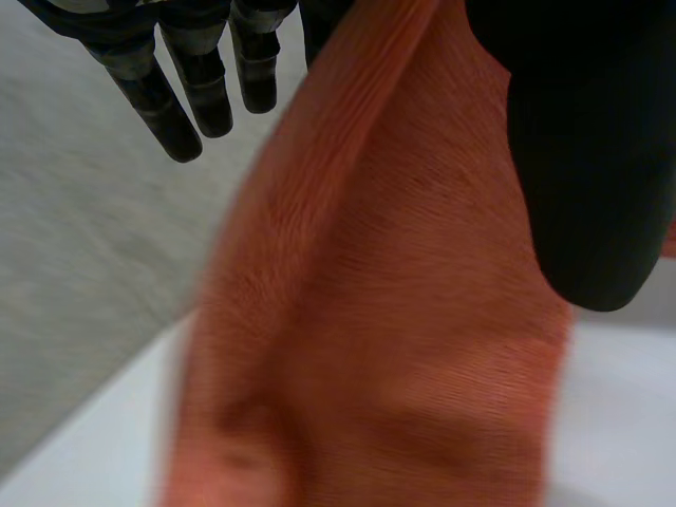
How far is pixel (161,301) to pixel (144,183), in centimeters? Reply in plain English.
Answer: The 3D distance between pixel (161,301) and pixel (144,183) comes to 15.3cm.
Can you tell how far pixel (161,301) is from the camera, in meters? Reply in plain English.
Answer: The camera sees pixel (161,301) at a depth of 0.539m.
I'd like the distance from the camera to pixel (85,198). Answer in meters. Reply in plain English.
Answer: From the viewpoint of this photo, pixel (85,198) is 0.480m away.
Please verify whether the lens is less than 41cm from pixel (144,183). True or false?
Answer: false
